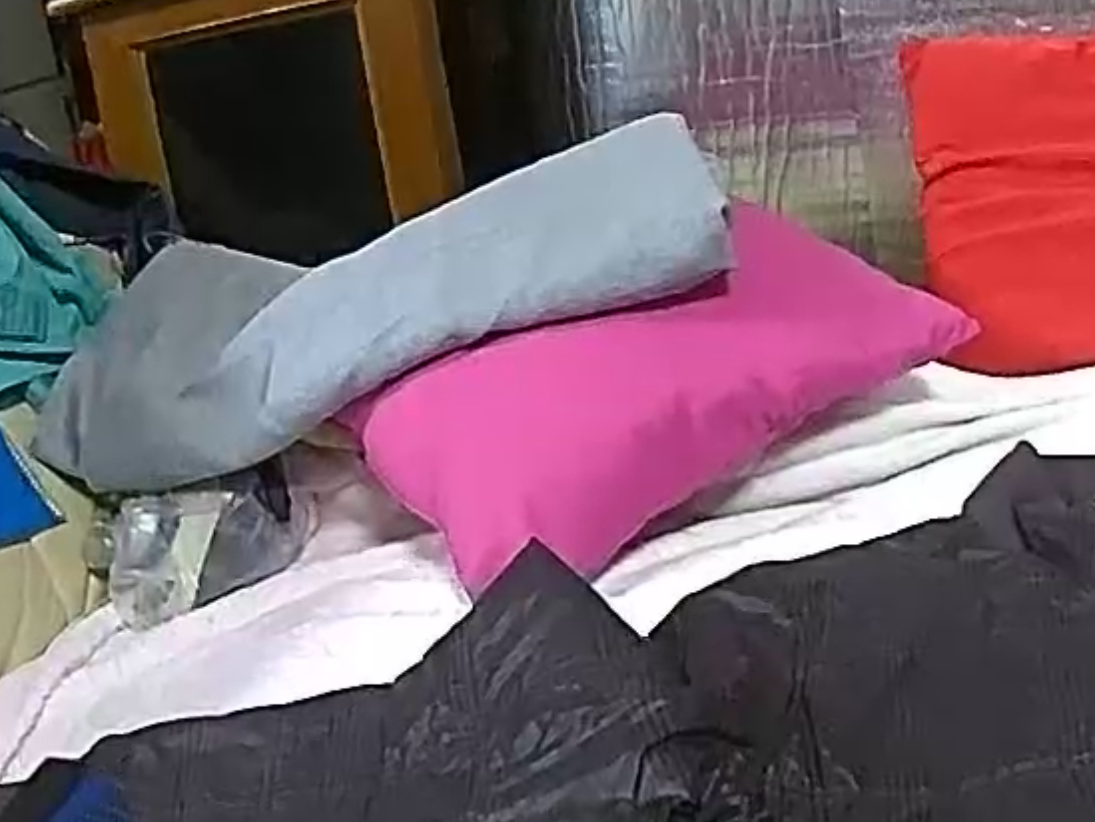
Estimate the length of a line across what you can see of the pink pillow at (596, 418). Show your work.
Physical size ≈ 36.4 cm
Endpoints: (425, 517), (867, 264)
Size in pixels = sqrt((867 - 425)^2 + (517 - 264)^2) = 509 px
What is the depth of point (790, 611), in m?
0.692
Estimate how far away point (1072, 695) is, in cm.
58.5
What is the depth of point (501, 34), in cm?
131.7
